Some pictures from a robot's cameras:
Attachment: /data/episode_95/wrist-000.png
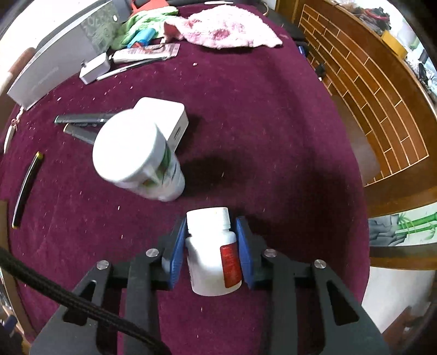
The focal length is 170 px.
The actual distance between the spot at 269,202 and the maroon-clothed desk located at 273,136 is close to six centimetres.
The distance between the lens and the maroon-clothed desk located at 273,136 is fifteen centimetres.
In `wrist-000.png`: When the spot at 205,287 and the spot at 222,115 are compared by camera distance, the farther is the spot at 222,115.
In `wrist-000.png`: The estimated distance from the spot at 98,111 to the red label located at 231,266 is twenty-three centimetres.
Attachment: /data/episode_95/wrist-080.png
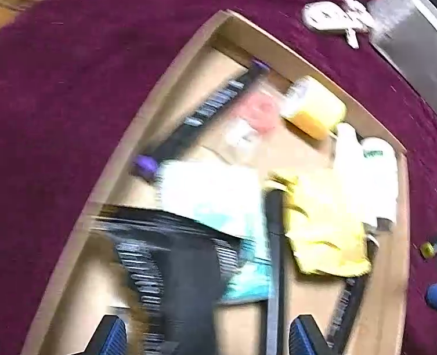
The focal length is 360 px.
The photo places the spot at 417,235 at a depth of thirty-three centimetres.
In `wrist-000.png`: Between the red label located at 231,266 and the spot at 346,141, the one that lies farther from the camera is the spot at 346,141.
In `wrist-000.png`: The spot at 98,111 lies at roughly seventeen centimetres from the camera.
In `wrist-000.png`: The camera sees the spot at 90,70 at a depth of seventeen centimetres.
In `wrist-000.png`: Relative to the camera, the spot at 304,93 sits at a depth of sixteen centimetres.
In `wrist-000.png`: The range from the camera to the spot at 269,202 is thirteen centimetres.
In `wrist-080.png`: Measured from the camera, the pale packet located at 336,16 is forty-one centimetres away.
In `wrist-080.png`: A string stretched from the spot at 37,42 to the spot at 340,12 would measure thirty-seven centimetres.
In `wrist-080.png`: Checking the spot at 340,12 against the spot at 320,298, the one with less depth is the spot at 320,298.
